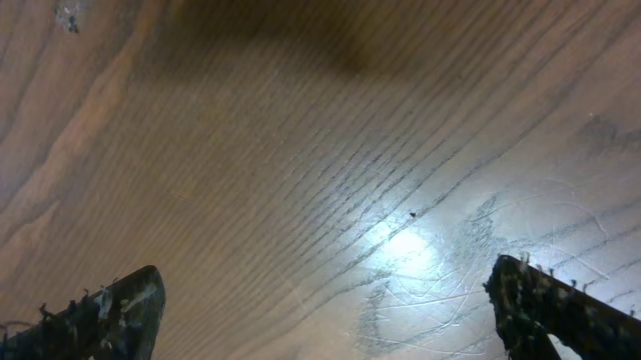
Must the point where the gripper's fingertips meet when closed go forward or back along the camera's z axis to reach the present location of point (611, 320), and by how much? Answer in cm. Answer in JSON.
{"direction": "back", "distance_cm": 3.2}

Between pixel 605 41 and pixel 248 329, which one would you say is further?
pixel 248 329

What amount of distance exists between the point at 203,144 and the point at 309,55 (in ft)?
0.248

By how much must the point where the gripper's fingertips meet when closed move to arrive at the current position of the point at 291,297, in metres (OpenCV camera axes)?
(-0.016, 0.040, 0.110)

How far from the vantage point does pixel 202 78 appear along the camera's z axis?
0.555ft

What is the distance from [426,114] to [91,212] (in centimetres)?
21.0

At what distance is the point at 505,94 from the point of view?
0.152 m

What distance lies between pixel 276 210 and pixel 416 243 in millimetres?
81

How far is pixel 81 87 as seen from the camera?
180 millimetres

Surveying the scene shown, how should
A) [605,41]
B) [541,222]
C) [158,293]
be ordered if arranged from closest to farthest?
[158,293] < [605,41] < [541,222]

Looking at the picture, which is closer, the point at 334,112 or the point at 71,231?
the point at 334,112

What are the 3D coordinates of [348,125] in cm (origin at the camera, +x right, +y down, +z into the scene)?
(1.6, -2.7, 16.7)

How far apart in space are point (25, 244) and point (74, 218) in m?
0.049

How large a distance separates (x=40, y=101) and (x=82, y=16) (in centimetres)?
5.8

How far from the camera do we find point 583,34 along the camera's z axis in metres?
0.140

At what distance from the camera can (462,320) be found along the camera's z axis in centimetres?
19.4

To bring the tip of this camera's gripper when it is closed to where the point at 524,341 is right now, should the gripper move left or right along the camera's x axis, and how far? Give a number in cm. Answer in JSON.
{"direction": "right", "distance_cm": 5.2}

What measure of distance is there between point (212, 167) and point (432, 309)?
6.07 inches

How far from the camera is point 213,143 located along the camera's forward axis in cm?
18.0

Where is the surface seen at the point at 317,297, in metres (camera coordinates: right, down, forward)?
(0.000, 0.074, 0.202)

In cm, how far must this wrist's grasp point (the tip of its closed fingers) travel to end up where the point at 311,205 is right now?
9.1

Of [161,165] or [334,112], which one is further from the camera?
[161,165]

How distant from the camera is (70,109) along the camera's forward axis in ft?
0.607

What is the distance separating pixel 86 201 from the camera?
0.667ft

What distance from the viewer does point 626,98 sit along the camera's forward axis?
14.6cm

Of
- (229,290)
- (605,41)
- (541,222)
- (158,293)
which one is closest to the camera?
(158,293)

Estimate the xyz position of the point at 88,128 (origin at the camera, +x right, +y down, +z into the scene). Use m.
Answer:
(-0.133, -0.029, 0.187)
